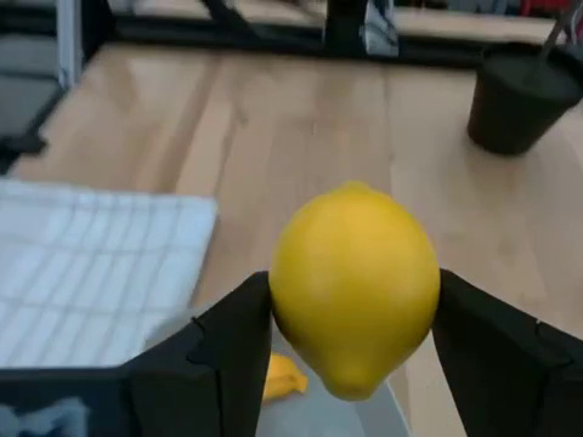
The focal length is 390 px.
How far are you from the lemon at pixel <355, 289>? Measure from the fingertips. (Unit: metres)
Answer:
0.03
